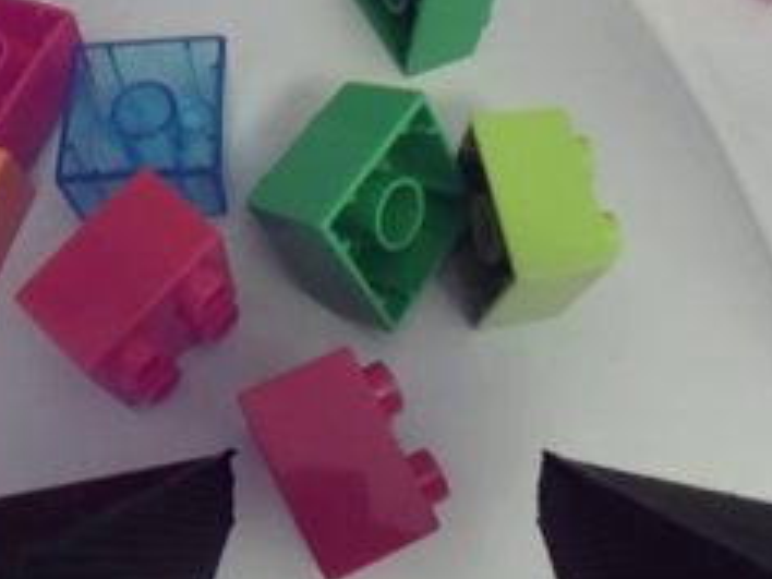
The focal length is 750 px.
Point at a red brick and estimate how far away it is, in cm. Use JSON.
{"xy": [345, 459], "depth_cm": 10.9}
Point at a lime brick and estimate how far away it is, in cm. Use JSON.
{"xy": [538, 214], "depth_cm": 12.6}
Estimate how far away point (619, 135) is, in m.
0.171
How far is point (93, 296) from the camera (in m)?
0.112
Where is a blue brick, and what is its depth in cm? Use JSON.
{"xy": [145, 116], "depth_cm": 13.5}
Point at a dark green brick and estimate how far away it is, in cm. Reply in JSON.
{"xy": [368, 201], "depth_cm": 12.6}
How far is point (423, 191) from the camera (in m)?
0.142
